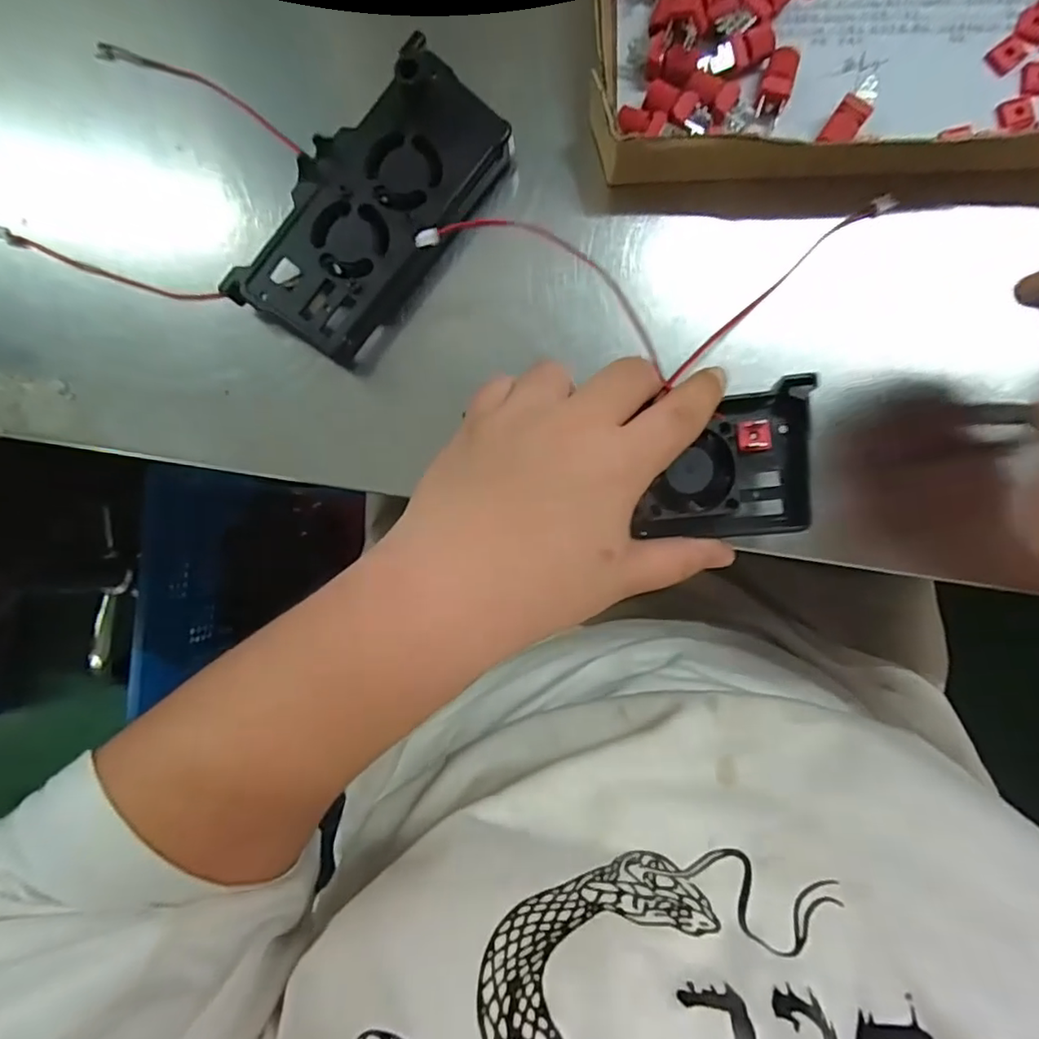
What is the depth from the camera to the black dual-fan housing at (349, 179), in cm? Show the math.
Edges: (464, 85), (280, 327)
Physical size across the view ≈ 14.7 cm
Size in pixels = √((464 − 280)² + (327 − 85)²) = 304 px
Focal length ≈ 590 px
Distance = focal length × physical size / size in pixels = 590 × 14.7 / 304 = 28.5 cm
